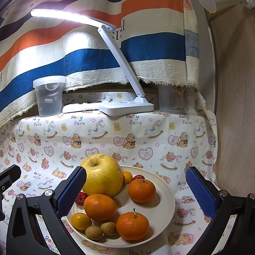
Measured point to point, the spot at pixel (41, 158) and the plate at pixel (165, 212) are 0.34 m apart.
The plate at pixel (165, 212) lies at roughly 0.15 m from the camera.
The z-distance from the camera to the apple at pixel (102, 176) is 0.18 m.
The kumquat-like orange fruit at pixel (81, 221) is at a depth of 0.12 m.
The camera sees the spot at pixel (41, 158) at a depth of 0.28 m.
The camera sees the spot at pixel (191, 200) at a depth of 0.20 m.
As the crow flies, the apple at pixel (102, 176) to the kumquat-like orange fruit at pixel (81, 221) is 0.08 m.
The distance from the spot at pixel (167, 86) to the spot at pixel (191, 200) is 0.28 m.
